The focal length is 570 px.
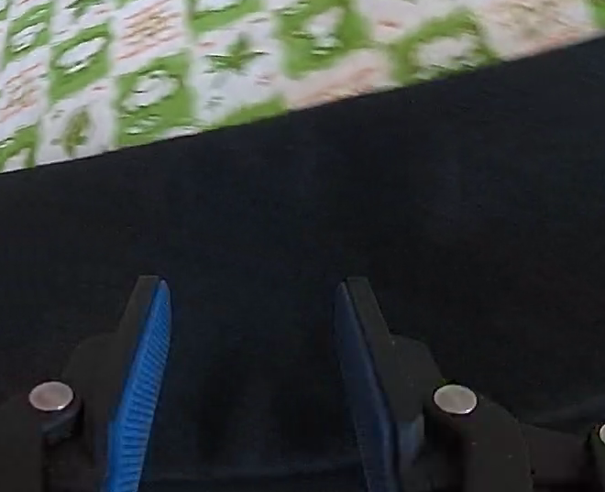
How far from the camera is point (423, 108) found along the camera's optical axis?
0.173 metres

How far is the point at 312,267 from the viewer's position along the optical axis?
6.97 inches

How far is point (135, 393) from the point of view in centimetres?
9.1

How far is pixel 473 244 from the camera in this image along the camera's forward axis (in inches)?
6.20

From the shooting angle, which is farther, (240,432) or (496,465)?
(240,432)

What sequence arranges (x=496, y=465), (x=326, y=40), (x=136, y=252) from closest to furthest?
(x=496, y=465) → (x=136, y=252) → (x=326, y=40)

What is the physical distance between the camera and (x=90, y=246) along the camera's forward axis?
0.203 m

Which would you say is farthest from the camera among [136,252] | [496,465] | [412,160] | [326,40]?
[326,40]

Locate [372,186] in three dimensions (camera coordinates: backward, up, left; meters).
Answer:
(-0.174, 0.018, -0.022)

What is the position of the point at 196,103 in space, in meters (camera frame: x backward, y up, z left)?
(-0.233, 0.061, 0.045)

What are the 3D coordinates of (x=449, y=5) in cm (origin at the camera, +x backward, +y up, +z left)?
(-20.7, 9.5, -6.1)

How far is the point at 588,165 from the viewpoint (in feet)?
0.485

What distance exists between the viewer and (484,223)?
0.158 m

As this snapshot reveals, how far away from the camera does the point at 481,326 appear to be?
0.150 m

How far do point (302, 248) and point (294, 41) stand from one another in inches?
3.97

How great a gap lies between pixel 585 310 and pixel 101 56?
9.66 inches

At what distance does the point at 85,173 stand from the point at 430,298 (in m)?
0.142

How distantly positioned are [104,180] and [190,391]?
0.289 ft

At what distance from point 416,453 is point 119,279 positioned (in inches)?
5.70

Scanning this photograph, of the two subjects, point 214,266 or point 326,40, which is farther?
point 326,40

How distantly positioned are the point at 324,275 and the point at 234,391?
48 millimetres

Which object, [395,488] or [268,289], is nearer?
[395,488]

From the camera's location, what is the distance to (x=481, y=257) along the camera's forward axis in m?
0.155
